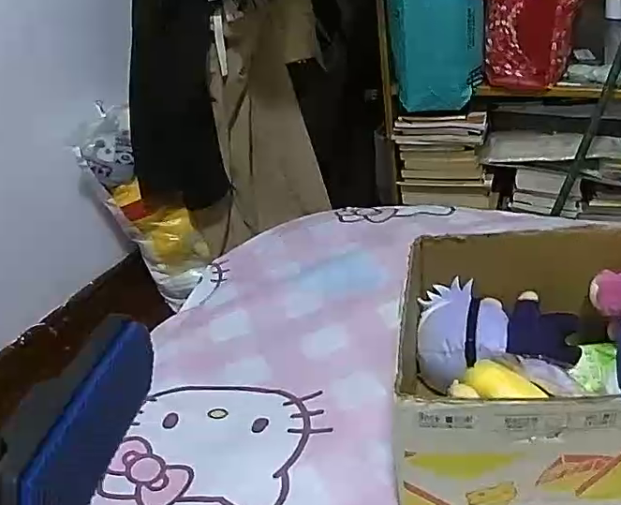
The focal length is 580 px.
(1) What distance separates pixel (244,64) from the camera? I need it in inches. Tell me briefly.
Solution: Seen from the camera, pixel (244,64) lies at a depth of 43.6 inches.
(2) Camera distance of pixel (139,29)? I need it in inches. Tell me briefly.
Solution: In this image, the depth of pixel (139,29) is roughly 41.5 inches.
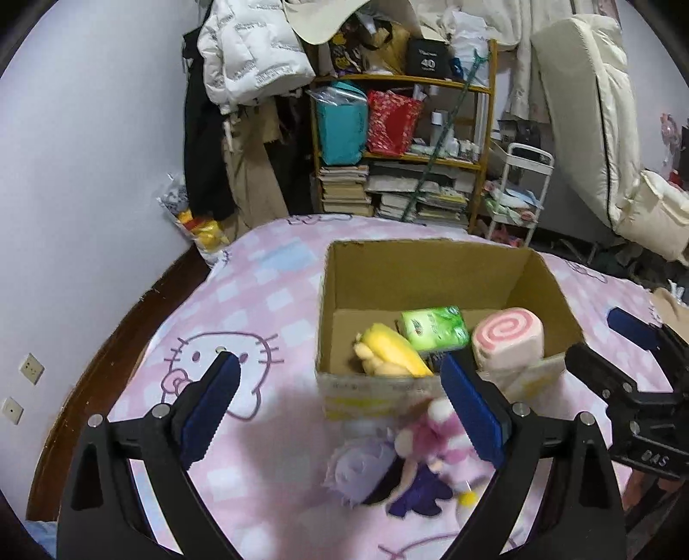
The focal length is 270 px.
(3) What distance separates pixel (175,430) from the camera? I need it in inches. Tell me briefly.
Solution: Seen from the camera, pixel (175,430) lies at a depth of 2.4 inches.
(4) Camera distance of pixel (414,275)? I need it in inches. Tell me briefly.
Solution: In this image, the depth of pixel (414,275) is roughly 11.3 inches.
